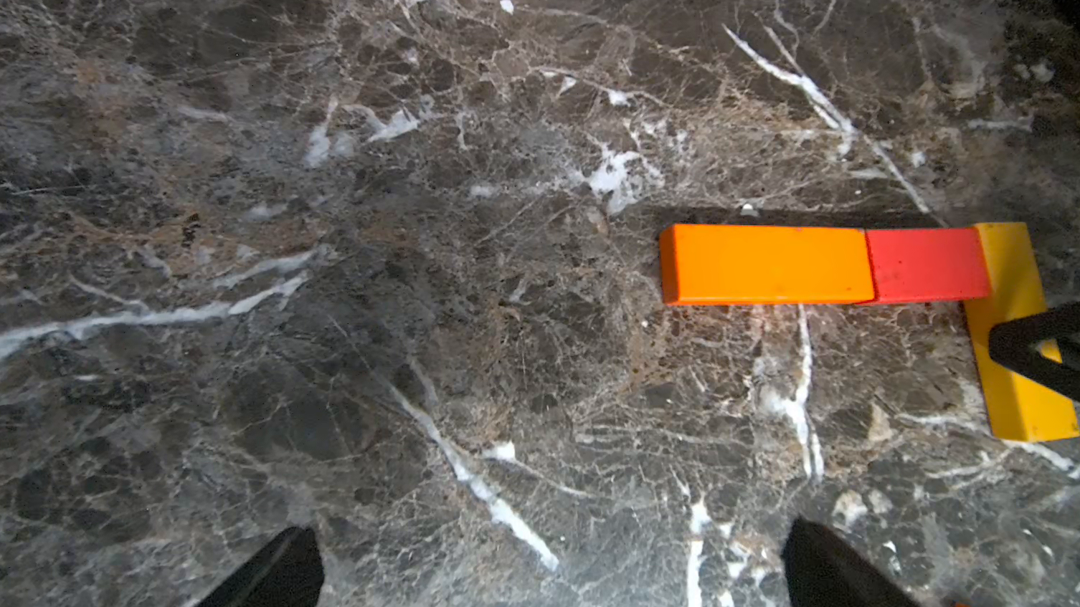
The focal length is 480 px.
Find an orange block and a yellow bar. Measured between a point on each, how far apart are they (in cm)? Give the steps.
Orange block: pixel (726, 264), depth ≈ 19.1 cm
Yellow bar: pixel (1028, 411), depth ≈ 20.4 cm
Offset across the image ≈ 14.6 cm
Depth offset = 20.4 − 19.1 = 1.3 cm
Total distance = √(offset across the image² + depth offset²) = √(14.6² + 1.3²) = 14.7 cm
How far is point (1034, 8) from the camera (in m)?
0.277
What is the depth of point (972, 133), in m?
0.249
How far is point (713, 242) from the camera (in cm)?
19.2
